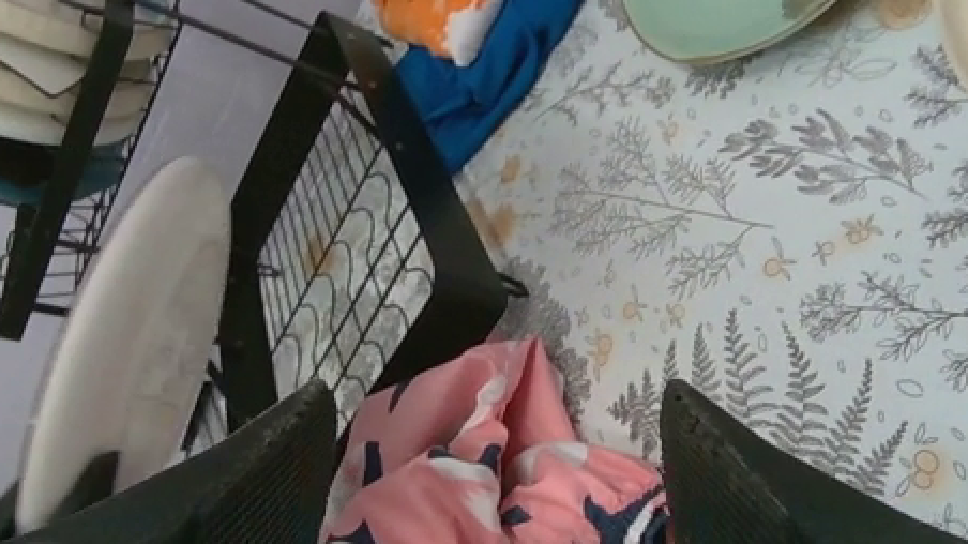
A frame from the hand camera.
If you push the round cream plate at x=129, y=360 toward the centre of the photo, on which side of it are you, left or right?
left
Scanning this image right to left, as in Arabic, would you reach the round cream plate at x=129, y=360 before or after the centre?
after
